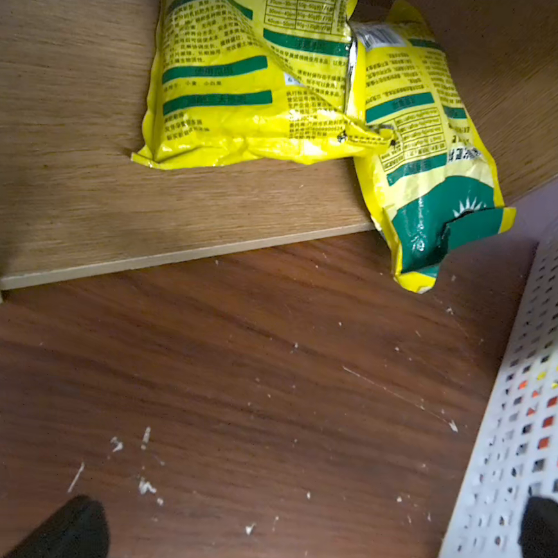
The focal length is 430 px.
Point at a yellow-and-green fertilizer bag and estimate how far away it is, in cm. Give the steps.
Pixel: (432, 196)
Edges: (361, 24), (456, 247)
Span in the image = sqrt((456 - 361)^2 + (247 - 24)^2) = 242 px
Real span ≈ 12.9 cm
Distance from the camera = focal length * real span / span in the image = 430 * 12.9 / 242 = 22.9 cm
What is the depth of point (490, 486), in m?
0.20
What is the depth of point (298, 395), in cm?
20.6
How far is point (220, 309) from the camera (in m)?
0.20
